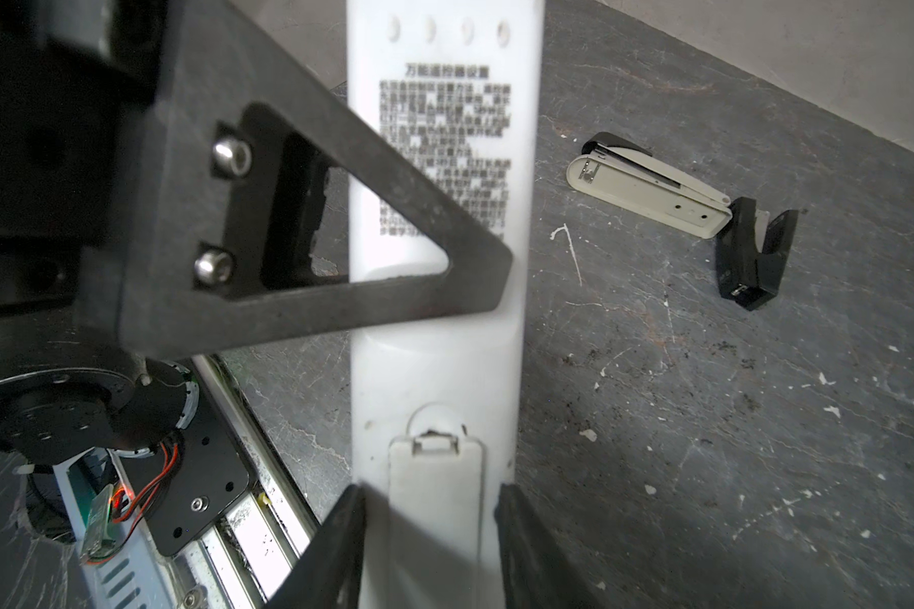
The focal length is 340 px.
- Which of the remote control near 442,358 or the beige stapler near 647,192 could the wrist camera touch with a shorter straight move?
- the remote control
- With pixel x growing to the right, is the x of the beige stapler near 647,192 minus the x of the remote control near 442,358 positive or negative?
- positive
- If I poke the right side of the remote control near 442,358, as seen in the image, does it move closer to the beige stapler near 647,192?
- no
